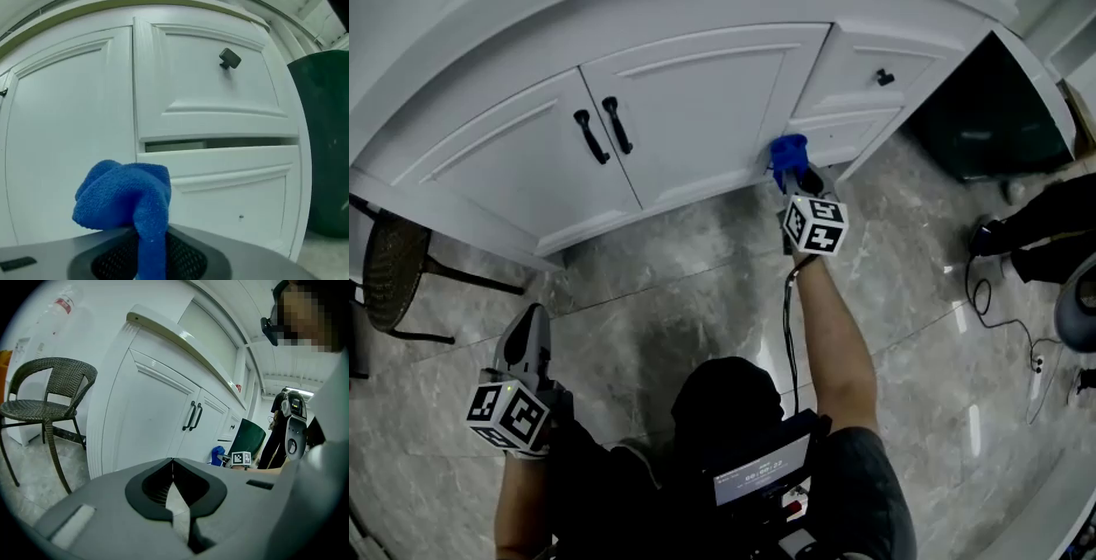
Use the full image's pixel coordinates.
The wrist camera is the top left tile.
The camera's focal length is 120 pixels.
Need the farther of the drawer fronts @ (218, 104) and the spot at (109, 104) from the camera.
The drawer fronts @ (218, 104).

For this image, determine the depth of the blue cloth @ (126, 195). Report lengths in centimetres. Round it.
8 cm.

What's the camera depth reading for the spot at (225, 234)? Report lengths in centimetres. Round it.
14 cm.

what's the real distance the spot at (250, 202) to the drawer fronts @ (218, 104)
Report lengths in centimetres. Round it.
15 cm.

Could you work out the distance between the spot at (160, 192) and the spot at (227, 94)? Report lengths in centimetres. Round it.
17 cm.

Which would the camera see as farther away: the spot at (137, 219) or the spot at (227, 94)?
The spot at (227, 94).

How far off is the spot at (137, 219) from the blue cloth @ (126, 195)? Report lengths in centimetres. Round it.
2 cm.

